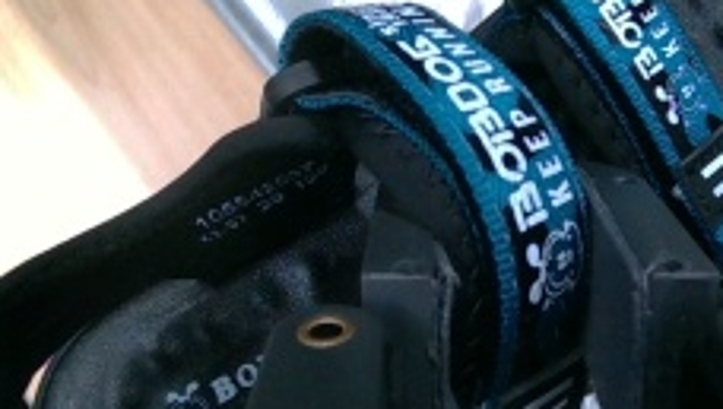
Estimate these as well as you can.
the depth at point <518, 194>? Roughly 81 mm.
Camera-to-point <226, 324> range? Roughly 110 mm.
What's the difference between how far point <220, 122> is and how far point <654, 153> is from the camera? Roughly 315 mm.
Give me the range from the camera to point <350, 252>. Roughly 115 mm.
Along the viewing direction, how far away is point <217, 401>? Roughly 103 mm.
How far does point <153, 331> lie from the point of view of this shot? Roughly 109 mm.
